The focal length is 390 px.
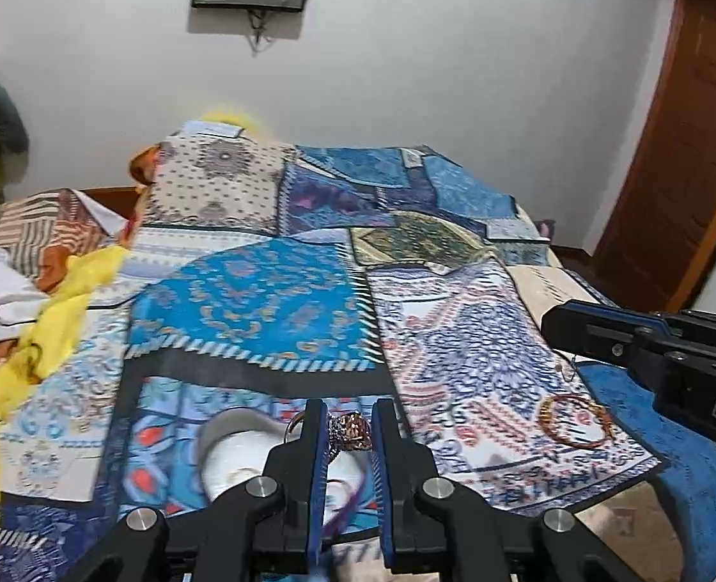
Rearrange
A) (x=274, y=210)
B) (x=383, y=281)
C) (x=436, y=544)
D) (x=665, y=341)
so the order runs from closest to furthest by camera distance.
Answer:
(x=436, y=544), (x=665, y=341), (x=383, y=281), (x=274, y=210)

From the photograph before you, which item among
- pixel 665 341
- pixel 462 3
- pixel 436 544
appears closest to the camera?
pixel 436 544

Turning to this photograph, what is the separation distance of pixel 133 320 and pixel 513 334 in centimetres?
32.4

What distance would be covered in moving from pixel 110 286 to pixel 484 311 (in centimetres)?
42.6

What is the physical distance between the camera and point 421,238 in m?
0.58

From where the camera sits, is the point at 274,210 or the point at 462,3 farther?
the point at 462,3

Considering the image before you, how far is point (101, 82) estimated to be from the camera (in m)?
1.09

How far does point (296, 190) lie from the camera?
682 millimetres

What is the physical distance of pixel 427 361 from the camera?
32.3cm

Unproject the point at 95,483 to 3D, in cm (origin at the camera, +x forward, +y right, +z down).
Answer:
(19.5, -17.5, 12.5)

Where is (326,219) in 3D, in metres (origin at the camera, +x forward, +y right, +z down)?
(0.696, -0.055, -0.128)

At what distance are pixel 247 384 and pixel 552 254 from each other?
0.69 metres

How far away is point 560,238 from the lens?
6.935ft

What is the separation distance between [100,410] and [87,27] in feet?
4.93

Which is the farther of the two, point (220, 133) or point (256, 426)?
point (220, 133)

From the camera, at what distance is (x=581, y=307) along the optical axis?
15.0cm

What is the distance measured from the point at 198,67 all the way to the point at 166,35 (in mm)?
187

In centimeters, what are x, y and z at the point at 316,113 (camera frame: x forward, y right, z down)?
(141.5, -15.7, -69.1)

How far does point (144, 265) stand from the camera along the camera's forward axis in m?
0.50

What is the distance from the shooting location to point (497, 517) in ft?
0.22

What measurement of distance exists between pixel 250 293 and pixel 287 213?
0.32m

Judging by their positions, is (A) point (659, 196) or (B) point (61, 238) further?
(A) point (659, 196)

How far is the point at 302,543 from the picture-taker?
0.06 meters
